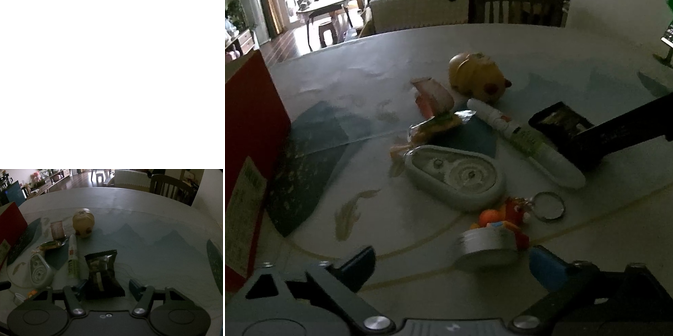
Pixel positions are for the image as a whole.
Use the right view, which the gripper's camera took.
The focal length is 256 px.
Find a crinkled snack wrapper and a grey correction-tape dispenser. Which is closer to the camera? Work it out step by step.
Crinkled snack wrapper: at (435, 124), depth ≈ 23.0 cm
Grey correction-tape dispenser: at (455, 175), depth ≈ 19.7 cm
Comparison: 19.7 < 23.0
Answer: grey correction-tape dispenser
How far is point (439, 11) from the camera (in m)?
1.503
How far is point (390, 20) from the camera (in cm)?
145.7
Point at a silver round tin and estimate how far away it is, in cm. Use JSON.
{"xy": [487, 246], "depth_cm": 14.2}
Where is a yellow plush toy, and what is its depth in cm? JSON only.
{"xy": [477, 76], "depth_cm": 25.1}
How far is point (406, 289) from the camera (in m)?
0.156
